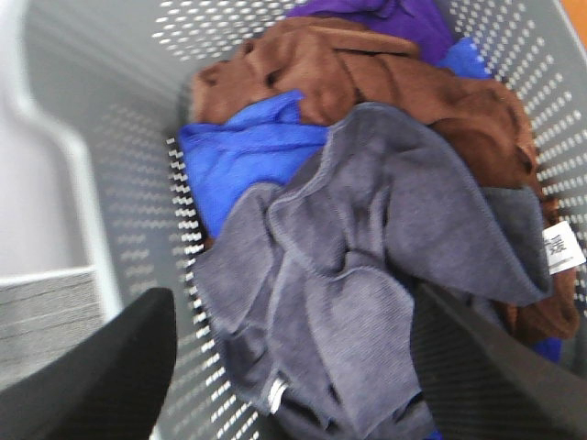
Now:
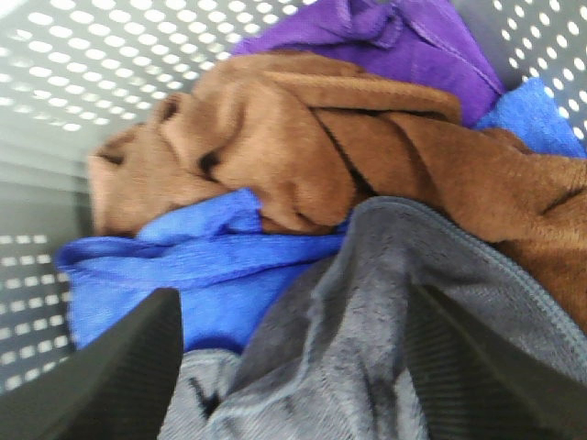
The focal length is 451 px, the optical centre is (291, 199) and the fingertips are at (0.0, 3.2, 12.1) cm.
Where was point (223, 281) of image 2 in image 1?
[275, 150]
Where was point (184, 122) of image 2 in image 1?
[259, 53]
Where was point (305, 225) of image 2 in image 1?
[325, 119]
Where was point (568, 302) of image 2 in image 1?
[463, 154]
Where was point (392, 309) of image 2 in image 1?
[370, 170]
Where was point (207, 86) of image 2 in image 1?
[271, 34]
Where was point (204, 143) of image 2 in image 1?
[270, 65]
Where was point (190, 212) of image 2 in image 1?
[260, 105]
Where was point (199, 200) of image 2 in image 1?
[266, 98]
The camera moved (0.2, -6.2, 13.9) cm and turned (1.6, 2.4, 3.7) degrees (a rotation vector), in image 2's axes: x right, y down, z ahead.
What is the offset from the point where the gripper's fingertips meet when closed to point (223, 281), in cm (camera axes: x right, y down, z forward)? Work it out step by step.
Match in image 1: (275, 150)
Lens distortion: small
Without the rotation = (275, 150) rotated by (-1.6, -2.4, -3.7) degrees = (253, 164)
Shift in y = 164 - 281 = -117 px
Pixels from centre = 164 - 199 = -35 px
Depth = (focal length · move down - pixels from centre · move ahead) / shift = (451 · (-6.2) - (-35) · 13.9) / (-117) = (-2796.2 - (-486.5)) / (-117) = -2309.7 / (-117) = 19.7 cm
Right of the camera = (x - centre x) · depth / focal length = (223 - 291) · 19.7 / 451 = -3.0 cm
Down from the camera = (y - centre y) · depth / focal length = (281 - 199) · 19.7 / 451 = 3.6 cm
Offset = (right, down, depth) - fingertips = (-3.0, 3.6, 19.7) - (0.0, 3.2, 12.1) = (-3.0, 0.4, 7.6) cm
Would the fingertips close on that exact spot? no
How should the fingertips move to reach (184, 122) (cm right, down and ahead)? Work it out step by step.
Match in image 1: (259, 53)
Lens distortion: small
Without the rotation = (259, 53) rotated by (-1.6, -2.4, -3.7) degrees = (231, 69)
Shift in y = 69 - 122 = -53 px
Pixels from centre = 69 - 199 = -130 px
Depth = (focal length · move down - pixels from centre · move ahead) / shift = (451 · (-6.2) - (-130) · 13.9) / (-53) = (-2796.2 - (-1807)) / (-53) = -989.2 / (-53) = 18.7 cm
Right of the camera = (x - centre x) · depth / focal length = (184 - 291) · 18.7 / 451 = -4.4 cm
Down from the camera = (y - centre y) · depth / focal length = (122 - 199) · 18.7 / 451 = -3.2 cm
Offset = (right, down, depth) - fingertips = (-4.4, -3.2, 18.7) - (0.0, 3.2, 12.1) = (-4.4, -6.4, 6.6) cm
Would the fingertips close on that exact spot? no
